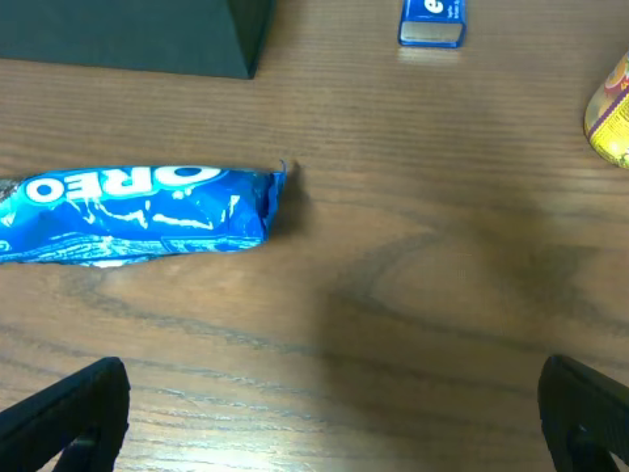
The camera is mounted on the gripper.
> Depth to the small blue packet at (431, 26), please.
~25.1 centimeters.
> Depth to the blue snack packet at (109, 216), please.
~18.3 centimeters.
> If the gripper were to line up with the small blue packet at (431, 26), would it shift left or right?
Right.
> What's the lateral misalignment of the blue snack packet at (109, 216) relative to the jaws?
Left 9.5 centimeters.
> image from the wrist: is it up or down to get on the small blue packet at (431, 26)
Up.
